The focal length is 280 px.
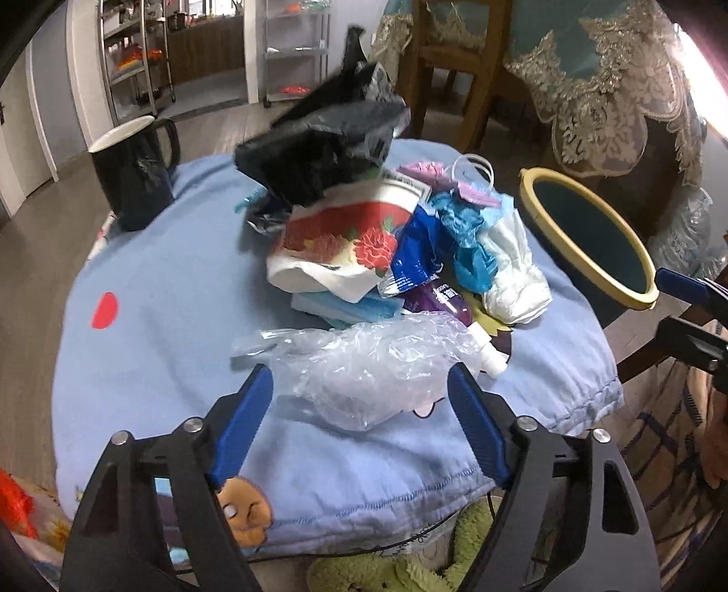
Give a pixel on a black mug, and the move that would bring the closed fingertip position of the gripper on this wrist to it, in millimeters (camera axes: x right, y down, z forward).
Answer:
[134,178], offset (-226, -155, 62)

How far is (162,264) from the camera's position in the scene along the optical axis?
0.208 metres

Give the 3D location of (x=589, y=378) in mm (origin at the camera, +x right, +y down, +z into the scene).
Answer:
(192, 67, 170)

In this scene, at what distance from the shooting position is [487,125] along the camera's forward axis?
128.2 cm

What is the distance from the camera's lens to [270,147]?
117mm

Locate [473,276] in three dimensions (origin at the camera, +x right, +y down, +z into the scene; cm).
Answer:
(7.9, -1.5, 18.4)

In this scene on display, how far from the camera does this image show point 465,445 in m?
0.144

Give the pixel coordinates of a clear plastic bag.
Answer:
(373, 359)

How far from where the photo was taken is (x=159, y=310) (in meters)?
0.180

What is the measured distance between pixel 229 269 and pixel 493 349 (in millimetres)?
209

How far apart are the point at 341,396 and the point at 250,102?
176.9cm

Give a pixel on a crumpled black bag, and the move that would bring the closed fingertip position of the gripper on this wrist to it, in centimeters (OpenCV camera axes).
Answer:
(328, 136), offset (-1.3, -10.3, -2.7)

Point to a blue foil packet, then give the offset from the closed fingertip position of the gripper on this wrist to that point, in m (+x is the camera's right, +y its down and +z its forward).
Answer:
(419,254), offset (0.035, -0.061, 0.033)

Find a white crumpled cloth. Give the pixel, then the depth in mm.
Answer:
(514,273), 193 mm

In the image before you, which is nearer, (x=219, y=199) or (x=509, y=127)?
(x=219, y=199)

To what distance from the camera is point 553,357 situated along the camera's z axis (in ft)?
0.594

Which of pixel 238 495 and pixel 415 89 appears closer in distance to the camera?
pixel 238 495

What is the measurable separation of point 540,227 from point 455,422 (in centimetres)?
23.4

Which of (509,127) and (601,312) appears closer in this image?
(601,312)

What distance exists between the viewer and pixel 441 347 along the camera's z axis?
0.124 metres

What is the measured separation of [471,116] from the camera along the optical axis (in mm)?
531

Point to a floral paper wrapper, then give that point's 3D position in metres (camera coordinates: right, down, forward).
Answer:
(345, 237), at (-0.008, -0.033, 0.149)

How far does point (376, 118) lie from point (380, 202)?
0.158 ft
